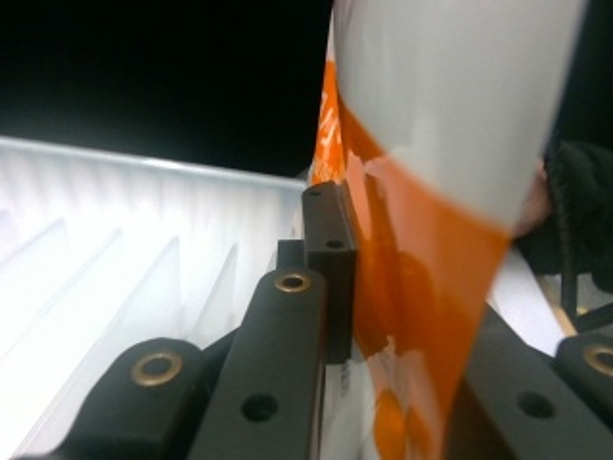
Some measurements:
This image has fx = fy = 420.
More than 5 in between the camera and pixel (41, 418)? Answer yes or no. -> Yes.
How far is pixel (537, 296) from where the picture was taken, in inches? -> 11.0 in.
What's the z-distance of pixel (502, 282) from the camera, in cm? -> 28.7 cm.
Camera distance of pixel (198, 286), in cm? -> 20.3 cm.
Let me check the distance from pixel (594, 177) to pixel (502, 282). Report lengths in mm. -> 92 mm.
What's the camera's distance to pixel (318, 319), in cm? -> 6.8 cm.
